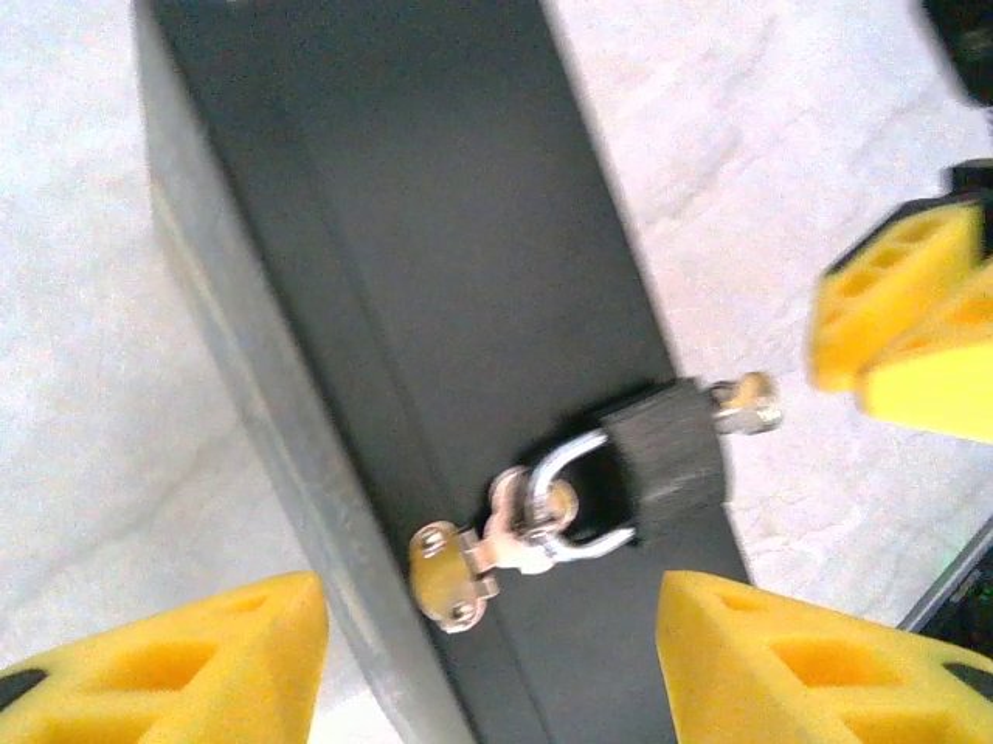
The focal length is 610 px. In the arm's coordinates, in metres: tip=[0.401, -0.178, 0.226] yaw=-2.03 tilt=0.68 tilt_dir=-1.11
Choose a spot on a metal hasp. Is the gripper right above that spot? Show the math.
Metal hasp: at (450, 566)
Going straight down, the gripper lands at: (429, 565)
Gap right in the picture ~ 0.005 m
Gap up in the picture ~ -0.001 m
Picture right, in the arm's axes = (cos(yaw), sin(yaw)) = (cos(-2.03), sin(-2.03)) = (-0.443, -0.896)
Picture up, in the arm's axes = (-sin(yaw), cos(yaw)) = (0.896, -0.443)
Move = gap right * picture right + gap up * picture up = 0.005 * (-0.443, -0.896) + (-0.001) * (0.896, -0.443) = (-0.003, -0.004) m
Target = tip + move = (0.401, -0.178) + (-0.003, -0.004) = (0.398, -0.182) m
Distance to move = sqrt((-0.003)**2 + (-0.004)**2) = 0.005 m
Lined up (within 0.02 m)? 0.005 < 0.02, so yes
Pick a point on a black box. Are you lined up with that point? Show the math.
Black box: at (435, 233)
Going straight down, the gripper lands at: (429, 565)
Gap right in the picture ~ 0.002 m
Gap up in the picture ~ 0.066 m
Picture right, in the arm's axes = (cos(yaw), sin(yaw)) = (cos(-2.03), sin(-2.03)) = (-0.443, -0.896)
Picture up, in the arm's axes = (-sin(yaw), cos(yaw)) = (0.896, -0.443)
Move = gap right * picture right + gap up * picture up = 0.002 * (-0.443, -0.896) + 0.066 * (0.896, -0.443) = (0.058, -0.031) m
Target = tip + move = (0.401, -0.178) + (0.058, -0.031) = (0.459, -0.209) m
Distance to move = sqrt(0.058**2 + (-0.031)**2) = 0.066 m
Lined up (within 0.02 m)? 0.066 >= 0.02, so no
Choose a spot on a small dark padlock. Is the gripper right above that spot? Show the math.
Small dark padlock: at (664, 453)
Going straight down, the gripper lands at: (429, 565)
Gap right in the picture ~ 0.052 m
Gap up in the picture ~ 0.020 m
Picture right, in the arm's axes = (cos(yaw), sin(yaw)) = (cos(-2.03), sin(-2.03)) = (-0.443, -0.896)
Picture up, in the arm's axes = (-sin(yaw), cos(yaw)) = (0.896, -0.443)
Move = gap right * picture right + gap up * picture up = 0.052 * (-0.443, -0.896) + 0.020 * (0.896, -0.443) = (-0.005, -0.055) m
Target = tip + move = (0.401, -0.178) + (-0.005, -0.055) = (0.396, -0.233) m
Distance to move = sqrt((-0.005)**2 + (-0.055)**2) = 0.055 m
Lined up (within 0.02 m)? 0.055 >= 0.02, so no
